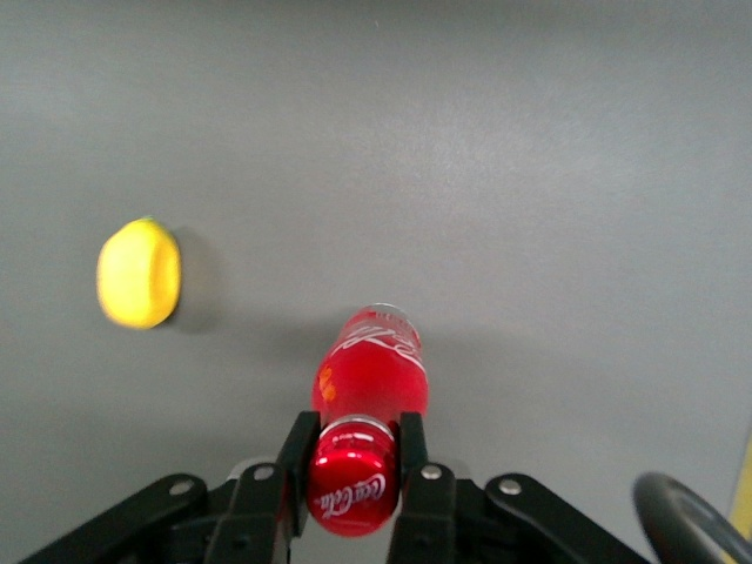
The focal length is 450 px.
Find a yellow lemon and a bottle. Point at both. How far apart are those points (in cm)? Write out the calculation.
Yellow lemon: pixel (139, 259), depth: about 33.2 cm
Bottle: pixel (369, 381), depth: about 16.3 cm
Offset across the image: about 18.2 cm
Depth offset = 33.2 - 16.3 = 16.9 cm
Distance = sqrt(offset across the image^2 + depth offset^2) = sqrt(18.2^2 + 16.9^2) = 24.8 cm
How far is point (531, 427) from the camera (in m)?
0.366
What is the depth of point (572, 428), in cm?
36.3
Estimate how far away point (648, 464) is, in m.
0.362
